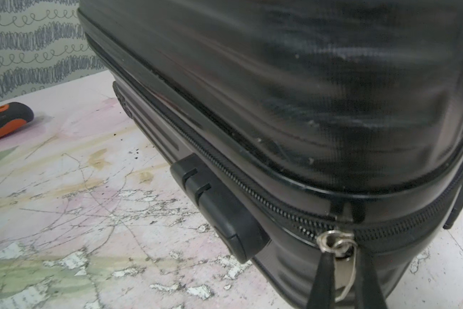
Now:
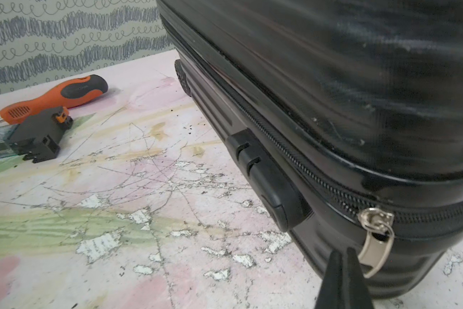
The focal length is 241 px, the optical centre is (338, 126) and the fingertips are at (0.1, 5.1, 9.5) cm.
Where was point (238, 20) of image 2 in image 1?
[165, 35]
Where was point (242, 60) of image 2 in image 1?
[177, 79]
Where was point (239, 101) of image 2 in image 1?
[178, 124]
